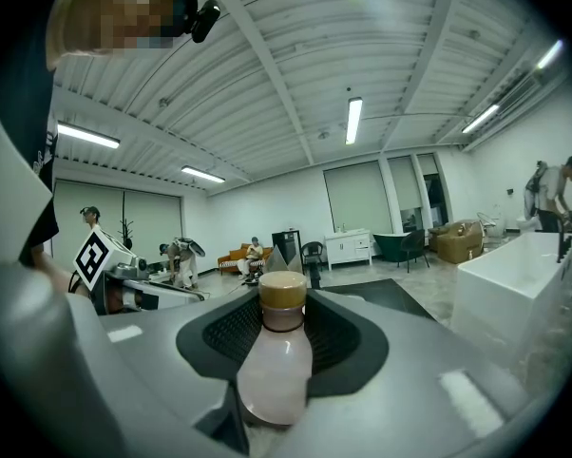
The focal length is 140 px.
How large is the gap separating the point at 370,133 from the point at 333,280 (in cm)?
314.0

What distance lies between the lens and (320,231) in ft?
11.986

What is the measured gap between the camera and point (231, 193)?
4394 mm

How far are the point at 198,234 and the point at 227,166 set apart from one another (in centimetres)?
245.8

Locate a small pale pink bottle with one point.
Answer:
(272, 366)

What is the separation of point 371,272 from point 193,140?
4027 mm

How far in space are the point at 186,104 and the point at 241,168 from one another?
2237mm

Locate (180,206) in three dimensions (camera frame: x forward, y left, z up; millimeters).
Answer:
(3812, 3249, 656)

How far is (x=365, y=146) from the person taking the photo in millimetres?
2951

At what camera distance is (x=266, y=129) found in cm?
214.9

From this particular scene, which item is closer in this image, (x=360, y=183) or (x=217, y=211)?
(x=360, y=183)

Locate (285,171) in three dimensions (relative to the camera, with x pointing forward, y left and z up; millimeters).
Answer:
(3654, 16, 1531)

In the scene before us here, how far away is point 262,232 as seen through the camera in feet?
13.493

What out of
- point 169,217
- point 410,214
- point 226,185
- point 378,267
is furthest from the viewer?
point 226,185

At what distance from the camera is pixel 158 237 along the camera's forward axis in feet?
10.263

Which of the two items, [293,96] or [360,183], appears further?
[360,183]

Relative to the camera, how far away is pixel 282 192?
3.917 m

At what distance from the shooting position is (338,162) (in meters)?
3.465
